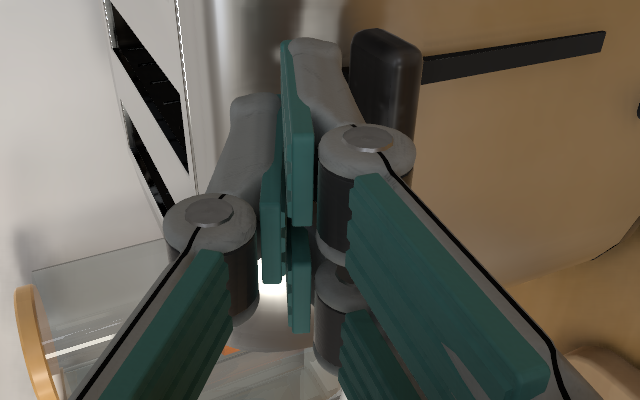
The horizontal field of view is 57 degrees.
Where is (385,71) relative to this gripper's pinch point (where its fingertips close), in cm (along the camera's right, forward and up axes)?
(2.3, 0.7, 2.1)

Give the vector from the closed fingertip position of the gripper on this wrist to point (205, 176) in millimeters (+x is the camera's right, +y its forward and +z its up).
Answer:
(-29, 57, -2)

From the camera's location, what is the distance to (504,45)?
0.181m

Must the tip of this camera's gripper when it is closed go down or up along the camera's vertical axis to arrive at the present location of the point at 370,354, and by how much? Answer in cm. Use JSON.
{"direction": "down", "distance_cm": 3.3}

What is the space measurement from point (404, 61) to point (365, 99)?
0.016m

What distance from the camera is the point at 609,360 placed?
0.321 metres

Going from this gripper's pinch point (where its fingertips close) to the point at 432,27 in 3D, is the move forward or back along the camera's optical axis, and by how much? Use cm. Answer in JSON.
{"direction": "forward", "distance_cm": 3.7}

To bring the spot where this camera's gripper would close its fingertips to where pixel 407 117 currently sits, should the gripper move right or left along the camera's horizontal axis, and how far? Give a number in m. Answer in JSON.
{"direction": "right", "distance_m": 0.029}

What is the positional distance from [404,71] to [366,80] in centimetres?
1.2

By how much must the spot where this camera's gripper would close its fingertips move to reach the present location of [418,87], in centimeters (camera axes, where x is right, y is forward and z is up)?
(3.2, 1.1, 1.8)

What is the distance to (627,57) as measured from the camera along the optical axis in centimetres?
21.0

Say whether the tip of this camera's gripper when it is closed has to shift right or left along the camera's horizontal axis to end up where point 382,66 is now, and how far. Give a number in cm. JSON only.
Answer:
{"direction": "right", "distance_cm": 2.2}

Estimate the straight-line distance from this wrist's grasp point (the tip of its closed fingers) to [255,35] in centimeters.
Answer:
4.0

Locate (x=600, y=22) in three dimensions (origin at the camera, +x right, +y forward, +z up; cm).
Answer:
(9.4, 19.5, 5.9)

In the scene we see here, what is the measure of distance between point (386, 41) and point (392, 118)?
0.060 ft

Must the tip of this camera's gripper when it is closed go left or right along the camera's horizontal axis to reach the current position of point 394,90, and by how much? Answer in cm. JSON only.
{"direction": "right", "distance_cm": 2.5}

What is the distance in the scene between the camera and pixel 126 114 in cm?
34.6

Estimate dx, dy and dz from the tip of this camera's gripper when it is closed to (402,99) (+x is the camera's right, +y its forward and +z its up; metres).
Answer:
(0.028, 0.010, 0.015)

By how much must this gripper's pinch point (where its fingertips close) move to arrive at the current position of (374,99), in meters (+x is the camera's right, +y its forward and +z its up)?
(0.021, 0.014, 0.016)

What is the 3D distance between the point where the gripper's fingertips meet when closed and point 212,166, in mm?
52
